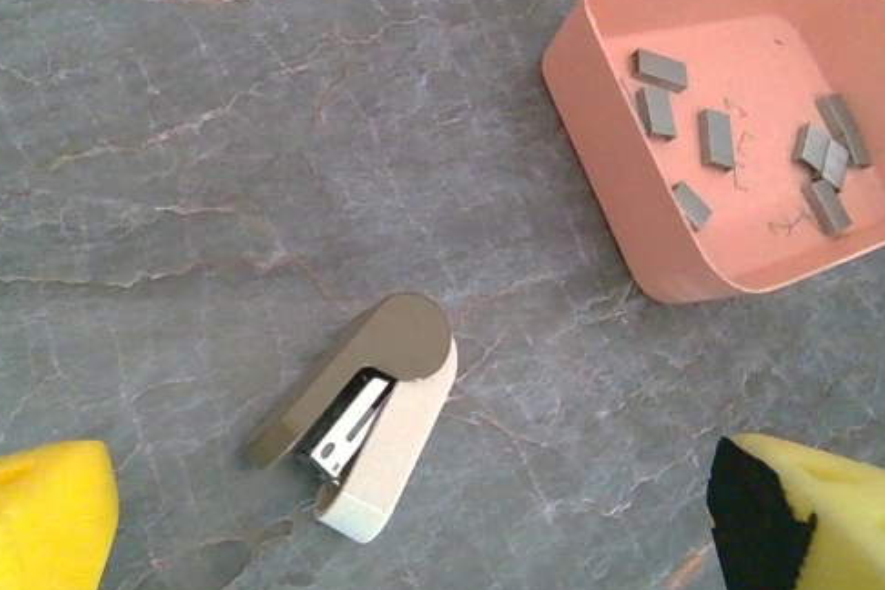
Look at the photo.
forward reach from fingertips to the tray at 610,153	0.178 m
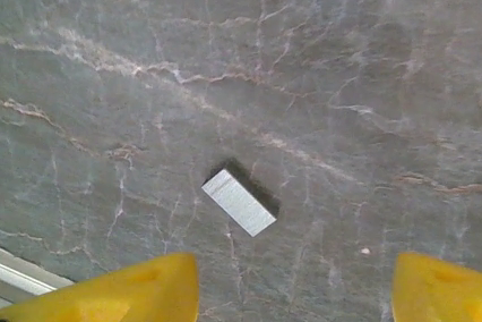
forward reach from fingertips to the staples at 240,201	0.058 m
